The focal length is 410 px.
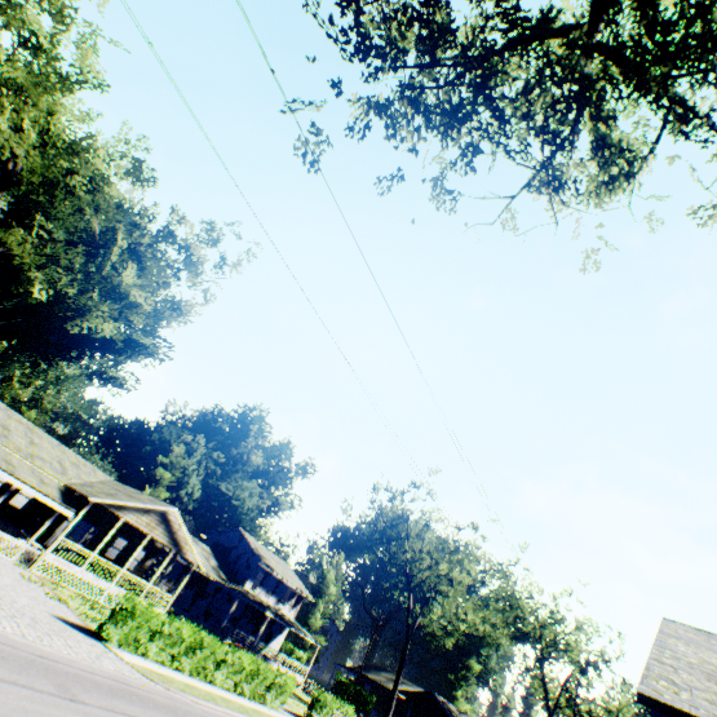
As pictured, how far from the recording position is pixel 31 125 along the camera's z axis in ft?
60.9

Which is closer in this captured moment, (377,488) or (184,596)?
(184,596)

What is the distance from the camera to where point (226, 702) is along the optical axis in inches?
847

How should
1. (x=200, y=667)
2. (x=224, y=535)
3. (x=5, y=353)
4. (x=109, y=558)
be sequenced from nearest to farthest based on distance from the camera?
1. (x=200, y=667)
2. (x=109, y=558)
3. (x=224, y=535)
4. (x=5, y=353)

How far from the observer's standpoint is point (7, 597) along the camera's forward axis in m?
17.8

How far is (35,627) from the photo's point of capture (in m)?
15.9

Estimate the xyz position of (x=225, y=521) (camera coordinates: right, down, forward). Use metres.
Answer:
(-20.15, 24.75, 65.75)

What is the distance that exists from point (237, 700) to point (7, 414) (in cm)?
2495

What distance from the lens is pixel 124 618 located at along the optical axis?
20019 millimetres

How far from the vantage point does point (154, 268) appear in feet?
63.5

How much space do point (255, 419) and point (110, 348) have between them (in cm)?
2531

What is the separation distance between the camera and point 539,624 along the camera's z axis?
198 feet

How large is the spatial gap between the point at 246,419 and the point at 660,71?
72.0m

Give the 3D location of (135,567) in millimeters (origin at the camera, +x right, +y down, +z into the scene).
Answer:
(-17845, 16722, 35020)

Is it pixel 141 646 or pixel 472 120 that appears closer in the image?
pixel 472 120

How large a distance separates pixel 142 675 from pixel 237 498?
144 ft

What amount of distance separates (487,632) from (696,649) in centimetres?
9220

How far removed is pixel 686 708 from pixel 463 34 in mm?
12530

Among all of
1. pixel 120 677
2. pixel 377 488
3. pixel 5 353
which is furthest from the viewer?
pixel 5 353

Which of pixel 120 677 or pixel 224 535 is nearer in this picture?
pixel 120 677

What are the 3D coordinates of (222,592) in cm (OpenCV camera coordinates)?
(-1376, 2390, 4442)

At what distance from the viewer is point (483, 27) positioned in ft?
28.1

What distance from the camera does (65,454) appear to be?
34030mm
